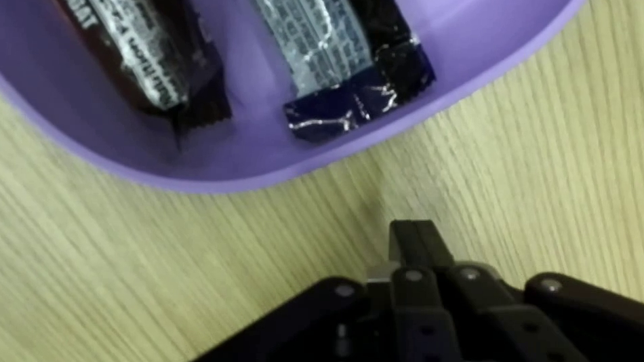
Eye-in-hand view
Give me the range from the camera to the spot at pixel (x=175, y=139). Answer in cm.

15.4 centimetres

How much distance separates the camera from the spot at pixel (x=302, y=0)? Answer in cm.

14.2 centimetres

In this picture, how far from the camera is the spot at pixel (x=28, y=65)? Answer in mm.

135 millimetres

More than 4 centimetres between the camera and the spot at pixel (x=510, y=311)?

Yes

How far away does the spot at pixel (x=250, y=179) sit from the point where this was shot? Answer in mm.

145 millimetres

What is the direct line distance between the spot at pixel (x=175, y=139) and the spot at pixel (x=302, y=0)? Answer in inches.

2.2 inches

